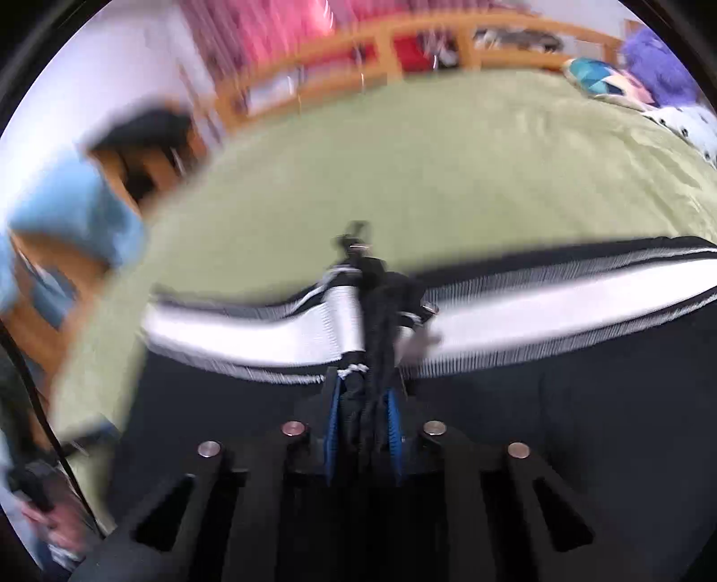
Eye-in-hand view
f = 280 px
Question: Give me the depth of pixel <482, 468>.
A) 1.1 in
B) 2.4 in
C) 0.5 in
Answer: B

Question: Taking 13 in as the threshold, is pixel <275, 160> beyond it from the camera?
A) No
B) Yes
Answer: B

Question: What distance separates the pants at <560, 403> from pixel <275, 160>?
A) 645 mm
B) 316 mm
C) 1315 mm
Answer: A

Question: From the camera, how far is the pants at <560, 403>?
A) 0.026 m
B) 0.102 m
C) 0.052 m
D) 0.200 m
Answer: B

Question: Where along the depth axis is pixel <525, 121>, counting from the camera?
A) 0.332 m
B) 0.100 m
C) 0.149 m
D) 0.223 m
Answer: A

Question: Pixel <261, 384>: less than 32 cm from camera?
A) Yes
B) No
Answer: A

